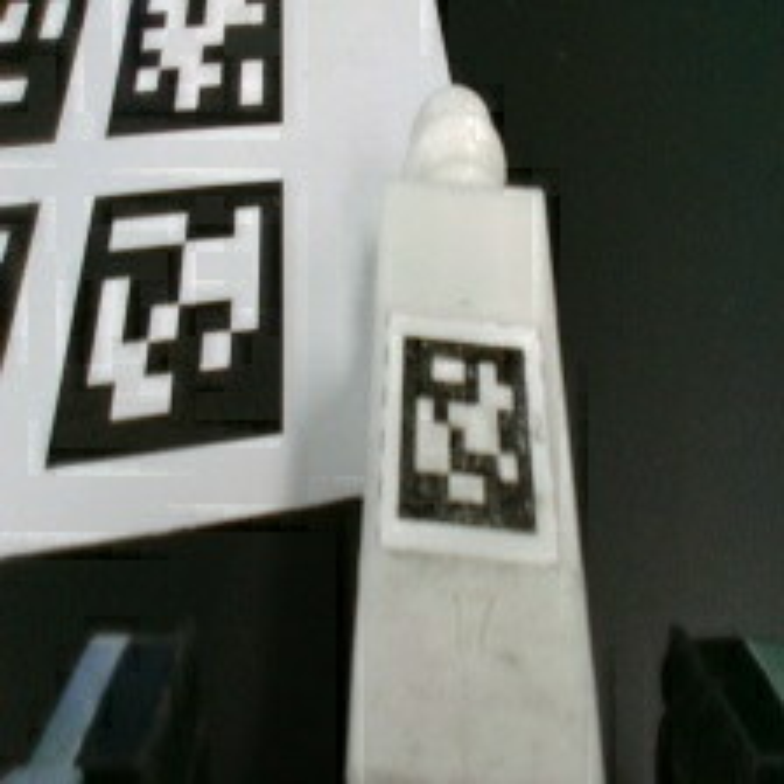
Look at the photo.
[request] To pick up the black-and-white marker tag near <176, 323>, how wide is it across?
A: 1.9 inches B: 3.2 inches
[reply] A
